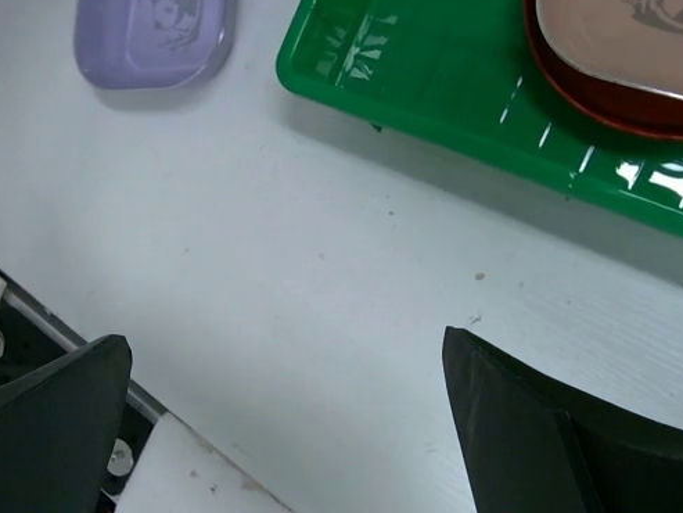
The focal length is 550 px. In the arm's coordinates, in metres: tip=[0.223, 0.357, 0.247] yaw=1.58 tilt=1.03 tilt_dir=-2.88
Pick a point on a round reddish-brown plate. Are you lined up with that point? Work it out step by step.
Round reddish-brown plate: pixel (629, 110)
Going straight down, the gripper lands at: (434, 335)
Offset right in the image ≈ 0.113 m
Offset up in the image ≈ 0.116 m
Image right, in the arm's axes = (cos(yaw), sin(yaw)) = (cos(1.58), sin(1.58)) = (-0.009, 1.000)
Image up, in the arm's axes = (-sin(yaw), cos(yaw)) = (-1.000, -0.009)
Move = offset right × image right + offset up × image up = 0.113 × (-0.009, 1.000) + 0.116 × (-1.000, -0.009) = (-0.117, 0.112) m
Target = tip + move = (0.223, 0.357) + (-0.117, 0.112) = (0.106, 0.469) m
Distance to move = √((-0.117)² + 0.112²) = 0.162 m
Lined up (within 0.02 m)? 0.162 ≥ 0.02, so no
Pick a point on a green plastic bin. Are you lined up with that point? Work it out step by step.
Green plastic bin: pixel (407, 39)
Going straight down, the gripper lands at: (434, 335)
Offset right in the image ≈ -0.007 m
Offset up in the image ≈ 0.194 m
Image right, in the arm's axes = (cos(yaw), sin(yaw)) = (cos(1.58), sin(1.58)) = (-0.009, 1.000)
Image up, in the arm's axes = (-sin(yaw), cos(yaw)) = (-1.000, -0.009)
Move = offset right × image right + offset up × image up = -0.007 × (-0.009, 1.000) + 0.194 × (-1.000, -0.009) = (-0.194, -0.009) m
Target = tip + move = (0.223, 0.357) + (-0.194, -0.009) = (0.029, 0.348) m
Distance to move = √((-0.194)² + (-0.009)²) = 0.194 m
Lined up (within 0.02 m)? 0.194 ≥ 0.02, so no
